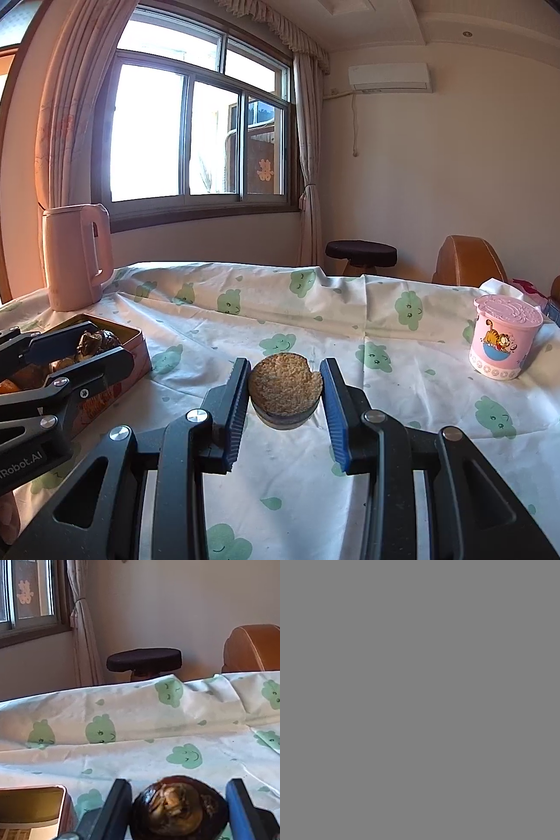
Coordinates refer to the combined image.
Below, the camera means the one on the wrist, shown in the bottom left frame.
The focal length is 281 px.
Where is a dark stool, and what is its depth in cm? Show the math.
Pixel: (145, 661)
Endpoints: (107, 668), (181, 659)
Size in pixels = sqrt((181 - 107)^2 + (668 - 659)^2) = 75 px
Physical size ≈ 57.2 cm
Distance = focal length * physical size / size in pixels = 281 * 57.2 / 75 = 214.3 cm
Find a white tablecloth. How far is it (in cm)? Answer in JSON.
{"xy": [140, 732], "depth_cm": 39.9}
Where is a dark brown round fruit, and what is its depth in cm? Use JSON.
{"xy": [179, 826], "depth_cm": 10.0}
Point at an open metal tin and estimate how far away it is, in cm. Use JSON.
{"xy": [3, 798], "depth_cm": 21.5}
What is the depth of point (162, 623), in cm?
242.6
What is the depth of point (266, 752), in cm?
34.3
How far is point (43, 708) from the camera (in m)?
0.40
